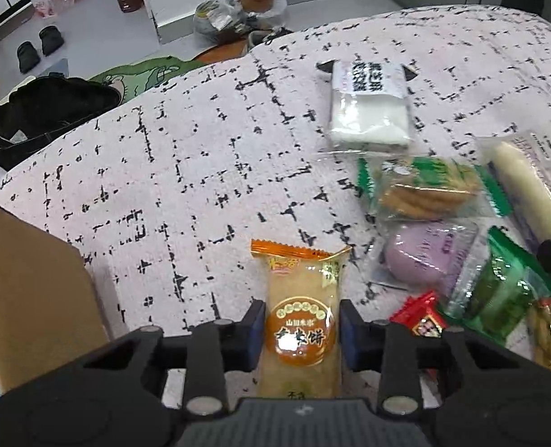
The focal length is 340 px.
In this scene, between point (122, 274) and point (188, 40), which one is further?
point (188, 40)

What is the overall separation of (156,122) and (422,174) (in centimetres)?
19.2

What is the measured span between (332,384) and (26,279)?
0.141 meters

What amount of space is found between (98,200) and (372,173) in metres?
0.190

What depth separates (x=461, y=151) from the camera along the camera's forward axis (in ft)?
0.648

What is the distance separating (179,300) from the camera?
0.613 feet

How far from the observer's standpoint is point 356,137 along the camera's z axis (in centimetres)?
19.5

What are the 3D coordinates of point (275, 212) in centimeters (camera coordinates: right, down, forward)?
(0.0, -0.6, 20.0)

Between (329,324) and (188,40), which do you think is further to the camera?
(188,40)

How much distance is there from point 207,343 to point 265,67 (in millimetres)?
221

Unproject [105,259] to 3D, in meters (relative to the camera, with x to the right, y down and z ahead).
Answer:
(-0.115, 0.023, 0.204)

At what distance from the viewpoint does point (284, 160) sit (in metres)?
0.216

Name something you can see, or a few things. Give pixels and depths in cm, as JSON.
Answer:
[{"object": "black bag", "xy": [45, 117], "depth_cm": 69.2}, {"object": "small red packet", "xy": [422, 317], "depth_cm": 15.1}, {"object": "black label", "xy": [369, 108], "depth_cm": 19.4}, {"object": "purple snack pack", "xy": [423, 259], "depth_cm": 15.4}, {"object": "patterned cloth", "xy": [198, 162], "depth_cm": 22.2}, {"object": "yellow stick pack", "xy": [548, 333], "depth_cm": 13.2}]

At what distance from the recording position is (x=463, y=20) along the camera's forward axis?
251 mm

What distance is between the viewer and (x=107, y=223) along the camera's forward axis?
0.215 meters

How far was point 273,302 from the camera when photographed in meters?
0.145

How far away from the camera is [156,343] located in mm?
86

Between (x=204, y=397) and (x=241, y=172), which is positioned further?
(x=241, y=172)
